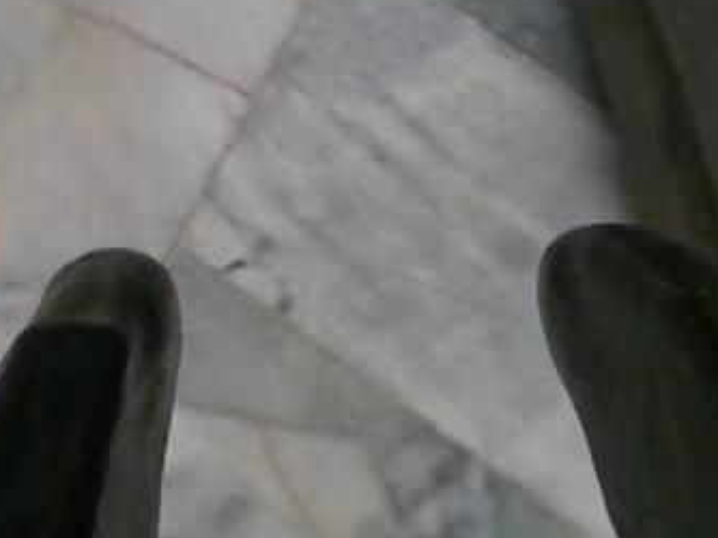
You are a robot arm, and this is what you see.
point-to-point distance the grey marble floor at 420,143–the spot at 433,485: 268 mm
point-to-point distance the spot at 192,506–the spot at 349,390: 148 mm
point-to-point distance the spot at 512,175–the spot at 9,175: 402 mm
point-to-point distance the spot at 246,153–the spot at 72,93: 148 mm
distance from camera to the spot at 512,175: 718 mm
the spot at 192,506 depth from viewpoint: 648 mm
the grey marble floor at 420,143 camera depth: 709 mm
